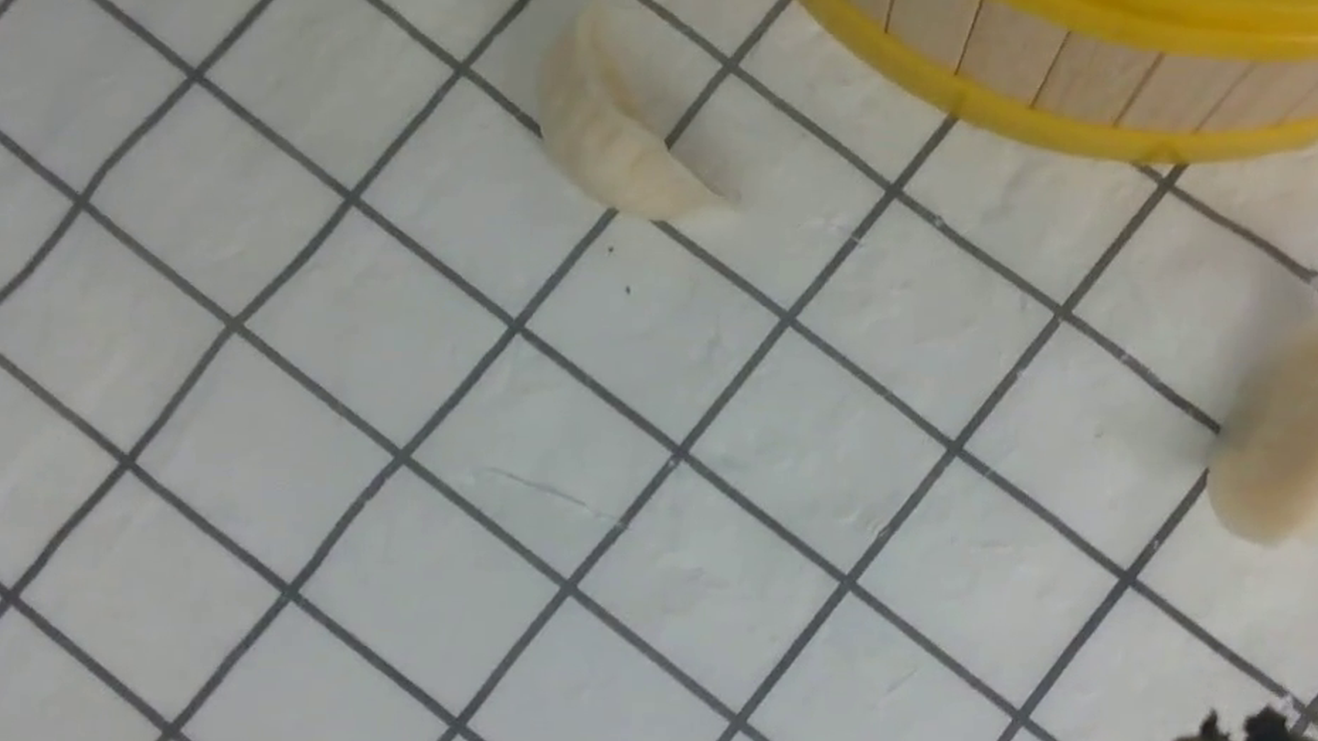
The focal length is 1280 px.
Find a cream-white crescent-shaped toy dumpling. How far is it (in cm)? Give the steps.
Pixel: (607, 149)
Edges: (555, 43), (662, 221)
Span in pixels = sqrt((662 - 555)^2 + (221 - 43)^2) = 208 px
Real span ≈ 4.6 cm
Distance from the camera = focal length * real span / span in pixels = 1280 * 4.6 / 208 = 28.3 cm
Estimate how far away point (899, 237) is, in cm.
29.6
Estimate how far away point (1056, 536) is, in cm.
28.7
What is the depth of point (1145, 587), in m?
0.286
